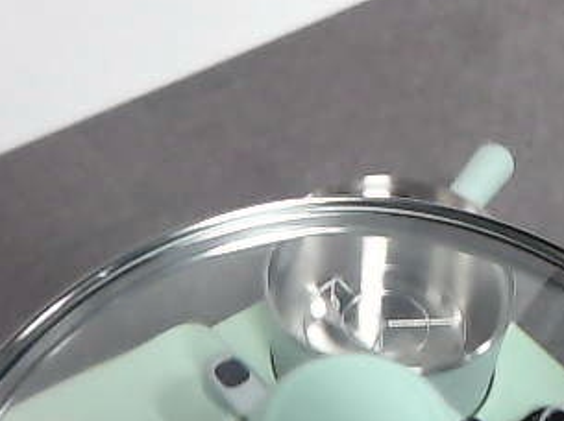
Now determine: the spot at (176, 418) or the spot at (365, 235), which is farther from the camera?
Answer: The spot at (176, 418) is the more distant one.
The spot at (324, 231) and the spot at (335, 93): which is further from the camera?
Answer: That's the spot at (335, 93).
how far away is the spot at (84, 34) from the spot at (324, 231)
Answer: Roughly 63.4 cm in a straight line.
Let me know whether the spot at (84, 34) is farther from the camera than 60 cm. (yes/no)
Answer: yes
What distance is the spot at (191, 183) from the camera at?
Answer: About 75.9 cm.
